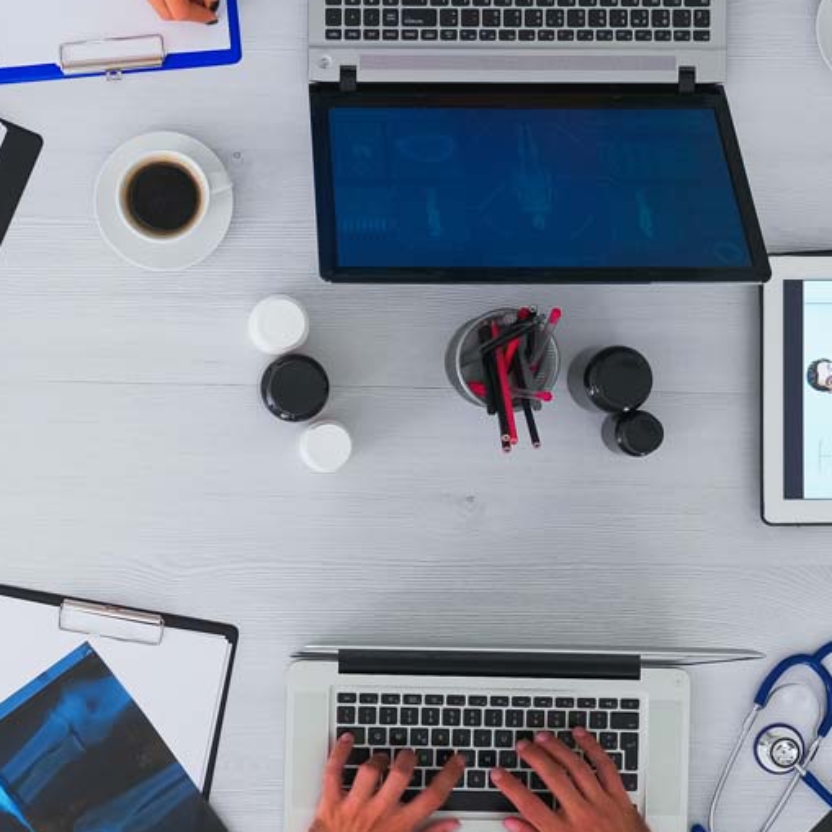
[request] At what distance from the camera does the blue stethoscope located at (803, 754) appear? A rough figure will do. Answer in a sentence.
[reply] It's about 1.3 m away.
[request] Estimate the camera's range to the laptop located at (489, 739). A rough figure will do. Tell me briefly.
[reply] Roughly 1.3 m.
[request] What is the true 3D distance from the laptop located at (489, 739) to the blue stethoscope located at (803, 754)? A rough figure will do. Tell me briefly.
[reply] Somewhere around 0.3 m.
